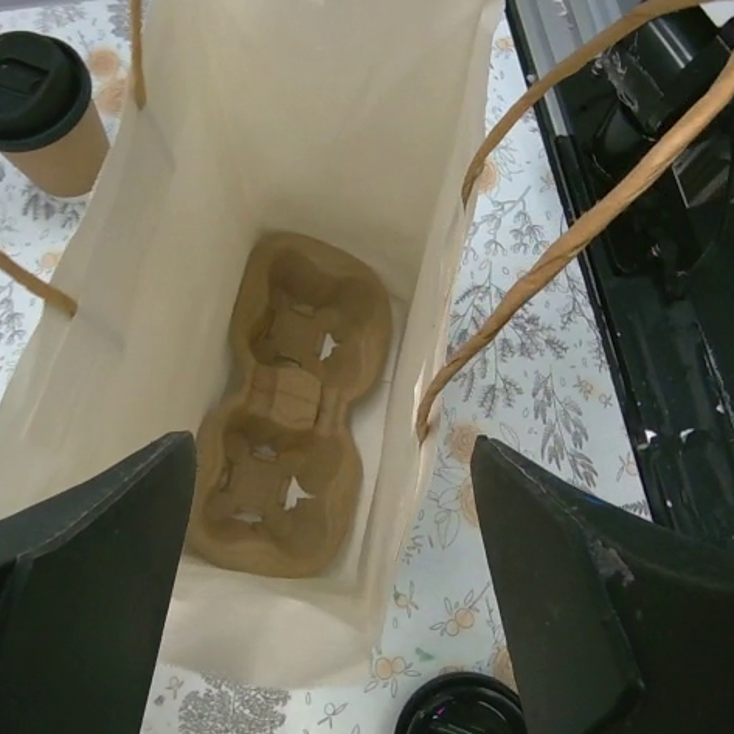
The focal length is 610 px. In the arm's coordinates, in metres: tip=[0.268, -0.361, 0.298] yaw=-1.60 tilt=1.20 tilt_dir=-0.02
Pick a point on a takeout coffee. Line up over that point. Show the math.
Takeout coffee: at (31, 124)
Where the gripper would land: (341, 533)
Gap right in the picture ~ -0.200 m
Gap up in the picture ~ 0.246 m
Picture right, in the arm's axes = (cos(yaw), sin(yaw)) = (cos(-1.60), sin(-1.60)) = (-0.029, -1.000)
Picture up, in the arm's axes = (-sin(yaw), cos(yaw)) = (1.000, -0.029)
Move = gap right * picture right + gap up * picture up = -0.200 * (-0.029, -1.000) + 0.246 * (1.000, -0.029) = (0.252, 0.193) m
New position = tip + move = (0.268, -0.361) + (0.252, 0.193) = (0.520, -0.168) m
Distance to move = sqrt(0.252**2 + 0.193**2) = 0.317 m
Lined up before the move (within 0.02 m)? 0.317 >= 0.02, so no
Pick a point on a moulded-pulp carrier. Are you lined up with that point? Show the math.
Moulded-pulp carrier: at (289, 407)
Where the gripper would land: (341, 533)
Gap right in the picture ~ -0.033 m
Gap up in the picture ~ 0.075 m
Picture right, in the arm's axes = (cos(yaw), sin(yaw)) = (cos(-1.60), sin(-1.60)) = (-0.029, -1.000)
Picture up, in the arm's axes = (-sin(yaw), cos(yaw)) = (1.000, -0.029)
Move = gap right * picture right + gap up * picture up = -0.033 * (-0.029, -1.000) + 0.075 * (1.000, -0.029) = (0.076, 0.031) m
New position = tip + move = (0.268, -0.361) + (0.076, 0.031) = (0.344, -0.330) m
Distance to move = sqrt(0.076**2 + 0.031**2) = 0.082 m
Lined up (within 0.02 m)? 0.082 >= 0.02, so no
